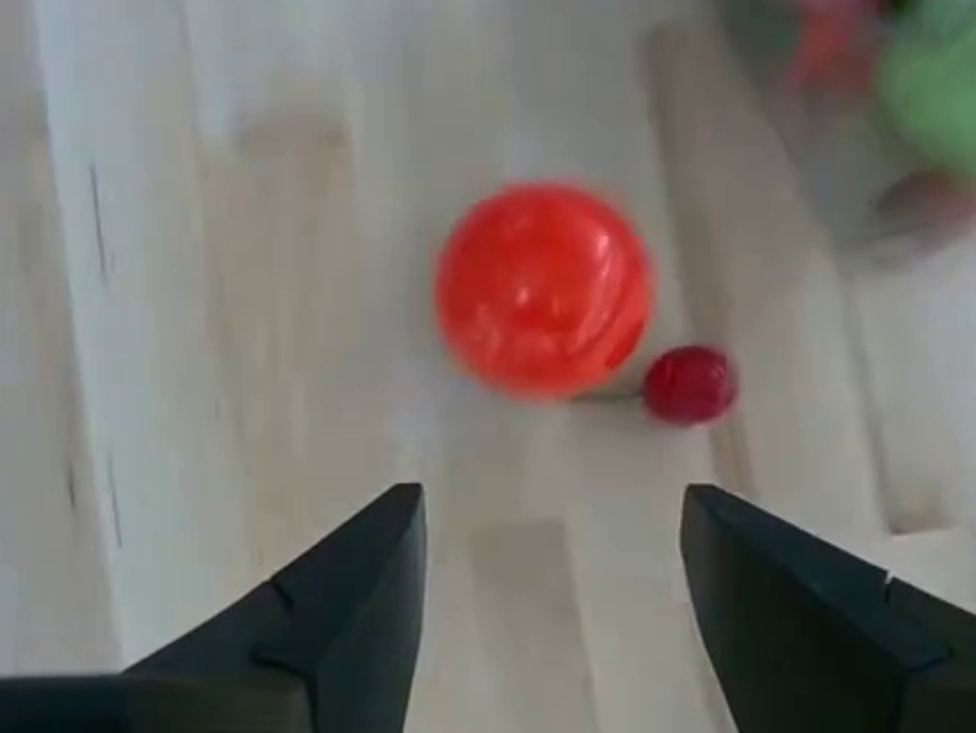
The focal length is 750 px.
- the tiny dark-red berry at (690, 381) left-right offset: 37 mm right
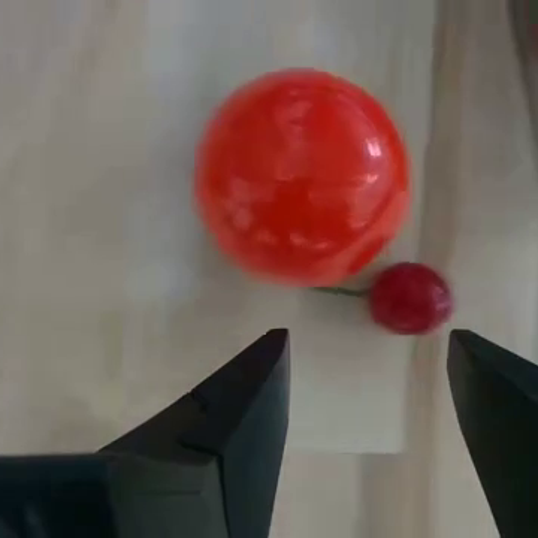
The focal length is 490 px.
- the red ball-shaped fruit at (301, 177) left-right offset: 18 mm left
